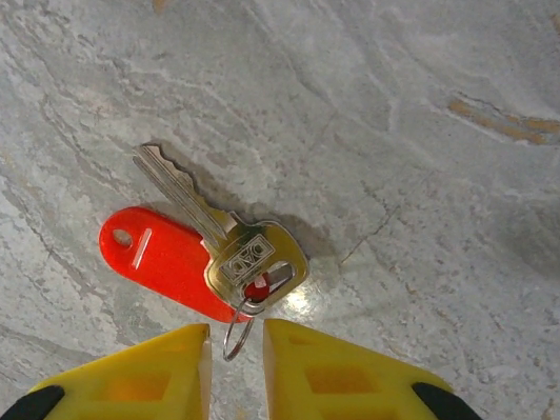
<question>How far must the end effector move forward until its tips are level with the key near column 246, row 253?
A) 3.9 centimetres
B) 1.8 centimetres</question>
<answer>B)</answer>
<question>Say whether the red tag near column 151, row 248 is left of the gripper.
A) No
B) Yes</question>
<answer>B)</answer>
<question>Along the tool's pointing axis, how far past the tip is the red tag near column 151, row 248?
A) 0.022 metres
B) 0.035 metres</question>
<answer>A)</answer>
